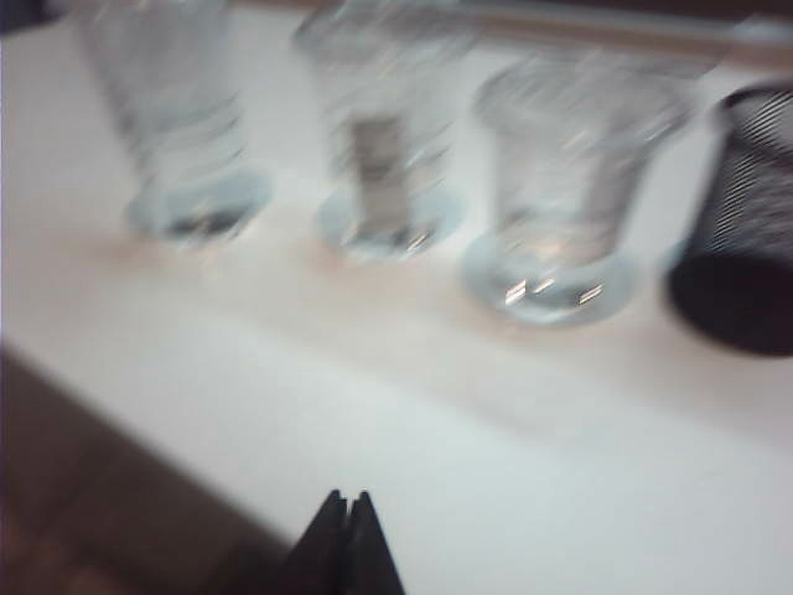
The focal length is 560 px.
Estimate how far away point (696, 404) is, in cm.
25.4
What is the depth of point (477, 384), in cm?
26.9
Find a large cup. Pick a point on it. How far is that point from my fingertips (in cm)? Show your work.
Where the fingertips would meet: pixel (350, 515), depth ≈ 9.6 cm
Large cup: pixel (155, 50), depth ≈ 29.8 cm
Ahead = object depth − fingertip depth = 29.8 − 9.6 = 20.2 cm
Right of the fingertips ≈ -12.2 cm
Down from the fingertips ≈ -16.6 cm
Straight-line distance = √(ahead² + right² + down²) = √(20.2² + (-12.2)² + (-16.6)²) = 28.9 cm
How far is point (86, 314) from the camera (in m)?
0.325
